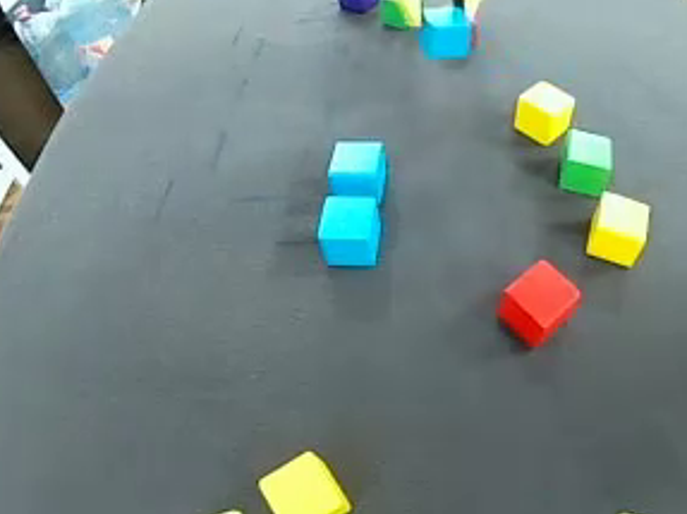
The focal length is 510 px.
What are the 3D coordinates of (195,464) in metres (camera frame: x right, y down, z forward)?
(-0.087, 0.112, 0.257)

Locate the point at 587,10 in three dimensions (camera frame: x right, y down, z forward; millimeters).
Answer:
(236, -269, 437)

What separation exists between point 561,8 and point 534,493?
0.46 meters

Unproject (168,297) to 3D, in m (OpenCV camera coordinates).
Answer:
(-0.116, 0.023, 0.319)

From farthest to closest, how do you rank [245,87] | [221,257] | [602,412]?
1. [245,87]
2. [221,257]
3. [602,412]

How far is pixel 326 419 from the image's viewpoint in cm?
25.9

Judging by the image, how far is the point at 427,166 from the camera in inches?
13.41

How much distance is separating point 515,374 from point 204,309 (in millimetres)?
191

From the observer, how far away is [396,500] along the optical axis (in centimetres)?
22.9

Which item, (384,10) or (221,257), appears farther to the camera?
(384,10)

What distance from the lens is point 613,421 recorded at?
22.9 cm

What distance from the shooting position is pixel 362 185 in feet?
1.03

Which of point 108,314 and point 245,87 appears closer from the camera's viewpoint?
point 108,314

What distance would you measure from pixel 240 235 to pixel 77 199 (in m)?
0.17

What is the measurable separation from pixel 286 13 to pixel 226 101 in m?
0.15

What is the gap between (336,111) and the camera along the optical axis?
1.265 ft

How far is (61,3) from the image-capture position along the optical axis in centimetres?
166.4

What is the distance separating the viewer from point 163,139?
40.5 centimetres

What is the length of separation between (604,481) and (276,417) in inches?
7.06

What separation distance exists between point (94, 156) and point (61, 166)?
0.04 meters

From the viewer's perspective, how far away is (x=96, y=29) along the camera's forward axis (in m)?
1.79

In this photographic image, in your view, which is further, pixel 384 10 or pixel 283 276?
pixel 384 10

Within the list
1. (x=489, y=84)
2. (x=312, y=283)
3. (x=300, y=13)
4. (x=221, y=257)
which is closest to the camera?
(x=312, y=283)
